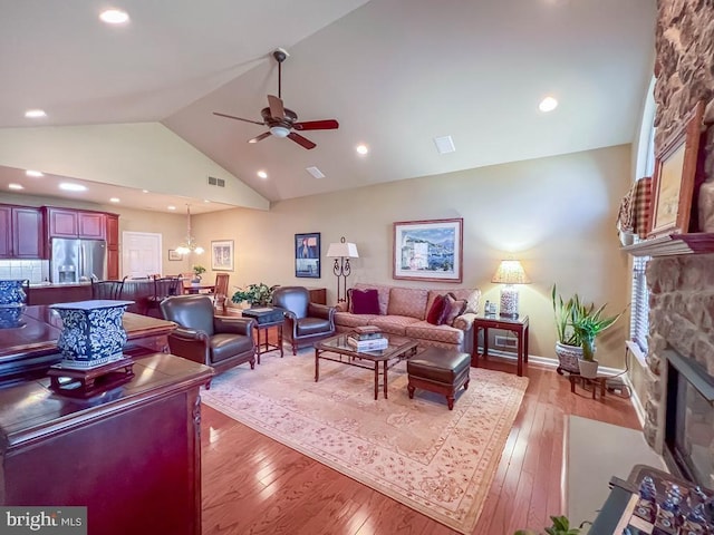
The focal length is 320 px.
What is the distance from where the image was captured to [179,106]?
4754mm

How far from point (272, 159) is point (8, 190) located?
15.7ft

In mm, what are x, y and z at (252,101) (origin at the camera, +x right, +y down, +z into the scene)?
(-1429, -2270, 4387)

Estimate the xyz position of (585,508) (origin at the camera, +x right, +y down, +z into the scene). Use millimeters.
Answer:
(1118, 1183, 1568)

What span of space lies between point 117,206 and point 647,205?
945 centimetres

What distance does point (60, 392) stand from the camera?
1.04 m

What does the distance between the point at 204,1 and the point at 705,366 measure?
12.5 feet

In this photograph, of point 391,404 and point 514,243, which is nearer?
point 391,404

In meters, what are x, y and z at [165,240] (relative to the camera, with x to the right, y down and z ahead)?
(-5.16, -0.74, 8.64)

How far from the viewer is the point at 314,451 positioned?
2.31 meters

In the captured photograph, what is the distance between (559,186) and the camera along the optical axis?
4.16 meters

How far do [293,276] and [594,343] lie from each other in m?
5.36

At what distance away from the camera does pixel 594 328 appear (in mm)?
3504

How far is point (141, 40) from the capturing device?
8.87 feet

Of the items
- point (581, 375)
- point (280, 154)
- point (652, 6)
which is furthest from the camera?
point (280, 154)

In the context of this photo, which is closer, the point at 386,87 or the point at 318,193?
the point at 386,87

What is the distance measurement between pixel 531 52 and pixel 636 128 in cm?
157

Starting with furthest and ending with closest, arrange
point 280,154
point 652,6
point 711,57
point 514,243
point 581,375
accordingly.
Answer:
point 280,154 > point 514,243 > point 581,375 > point 652,6 > point 711,57

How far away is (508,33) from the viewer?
9.32 feet

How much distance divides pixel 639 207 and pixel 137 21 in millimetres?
3964

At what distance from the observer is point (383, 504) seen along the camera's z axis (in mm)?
1842

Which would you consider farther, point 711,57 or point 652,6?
point 652,6

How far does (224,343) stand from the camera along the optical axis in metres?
3.50
